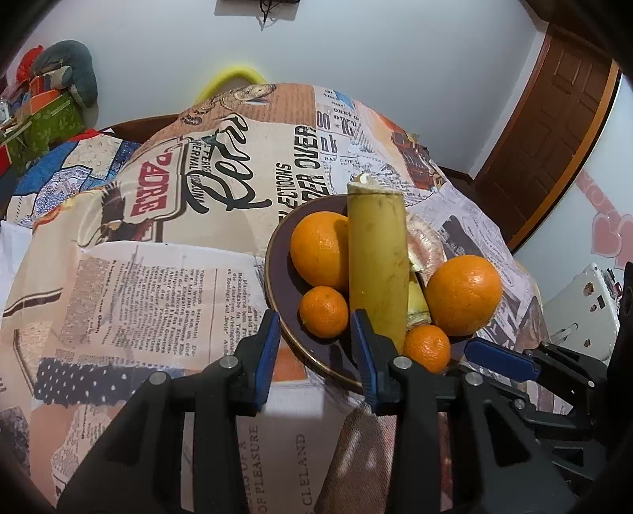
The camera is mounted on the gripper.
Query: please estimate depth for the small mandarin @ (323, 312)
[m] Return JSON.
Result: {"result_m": 0.140}
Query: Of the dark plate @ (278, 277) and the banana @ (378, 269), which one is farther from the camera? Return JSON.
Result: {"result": "dark plate"}
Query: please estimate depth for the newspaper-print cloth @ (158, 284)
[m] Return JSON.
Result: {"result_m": 0.143}
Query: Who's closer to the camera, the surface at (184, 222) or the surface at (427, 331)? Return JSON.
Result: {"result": "surface at (427, 331)"}
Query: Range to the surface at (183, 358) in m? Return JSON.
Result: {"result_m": 0.121}
